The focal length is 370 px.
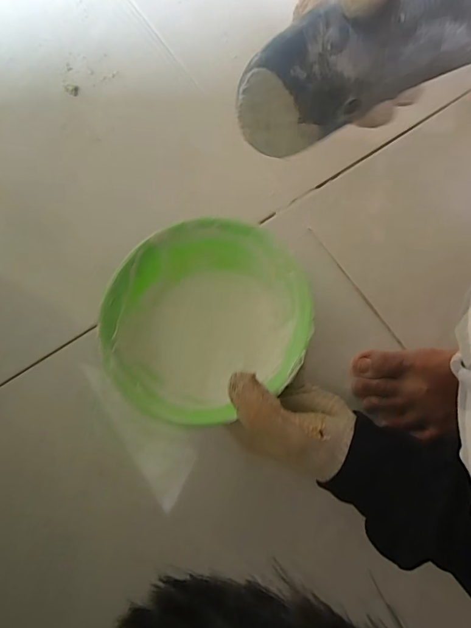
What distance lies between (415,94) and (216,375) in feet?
0.823

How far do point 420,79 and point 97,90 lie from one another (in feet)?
1.250

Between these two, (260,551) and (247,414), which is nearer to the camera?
(247,414)

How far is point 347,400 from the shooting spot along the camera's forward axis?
1.227 ft

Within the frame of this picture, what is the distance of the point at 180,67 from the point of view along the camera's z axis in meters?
0.466

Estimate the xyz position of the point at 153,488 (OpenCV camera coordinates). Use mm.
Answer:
(-92, 197, 420)

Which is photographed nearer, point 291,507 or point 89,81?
point 291,507

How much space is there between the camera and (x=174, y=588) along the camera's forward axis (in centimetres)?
32.8

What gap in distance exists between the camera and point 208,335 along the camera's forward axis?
1.064 feet

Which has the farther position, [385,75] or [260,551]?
[260,551]

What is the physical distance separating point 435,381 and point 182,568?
0.291m

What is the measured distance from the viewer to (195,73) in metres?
0.460

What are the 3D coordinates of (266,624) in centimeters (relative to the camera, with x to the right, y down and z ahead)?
(2.6, 26.3, 31.5)

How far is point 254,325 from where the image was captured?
12.99 inches

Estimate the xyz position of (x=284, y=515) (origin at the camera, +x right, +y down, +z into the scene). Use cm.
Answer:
(5.3, 21.9, 40.5)

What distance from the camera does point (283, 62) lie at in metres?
0.210

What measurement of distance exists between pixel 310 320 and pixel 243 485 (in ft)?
0.854

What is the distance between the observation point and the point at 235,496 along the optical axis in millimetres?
424

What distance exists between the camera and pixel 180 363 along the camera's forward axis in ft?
1.016

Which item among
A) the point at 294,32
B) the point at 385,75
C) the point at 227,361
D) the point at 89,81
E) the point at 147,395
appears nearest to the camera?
the point at 294,32

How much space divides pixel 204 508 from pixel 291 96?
1.287ft

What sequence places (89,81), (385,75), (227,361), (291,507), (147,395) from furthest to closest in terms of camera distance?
(89,81), (291,507), (227,361), (147,395), (385,75)

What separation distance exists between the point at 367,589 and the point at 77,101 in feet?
2.011
